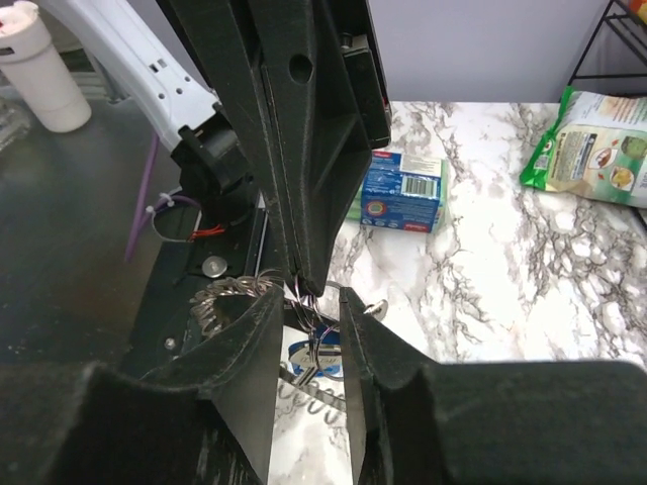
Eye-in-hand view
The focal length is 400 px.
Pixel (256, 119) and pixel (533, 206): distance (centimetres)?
48 cm

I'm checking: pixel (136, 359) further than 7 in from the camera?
yes

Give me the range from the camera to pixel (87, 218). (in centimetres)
53 cm

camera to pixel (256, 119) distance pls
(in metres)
0.14 m

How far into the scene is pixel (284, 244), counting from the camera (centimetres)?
15 cm

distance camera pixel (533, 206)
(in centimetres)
52 cm

